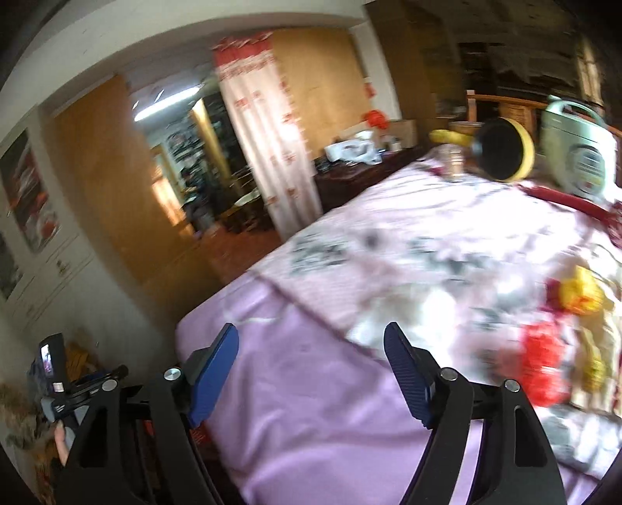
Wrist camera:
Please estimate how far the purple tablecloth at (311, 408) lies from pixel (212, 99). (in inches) 161.0 inches.
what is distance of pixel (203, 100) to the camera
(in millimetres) 2743 millimetres.
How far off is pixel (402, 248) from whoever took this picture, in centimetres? 32.1 centimetres.
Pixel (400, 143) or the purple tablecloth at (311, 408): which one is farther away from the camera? Pixel (400, 143).
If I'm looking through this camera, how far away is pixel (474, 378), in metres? 0.158 metres.
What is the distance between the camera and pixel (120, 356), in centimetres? 100.7 centimetres.
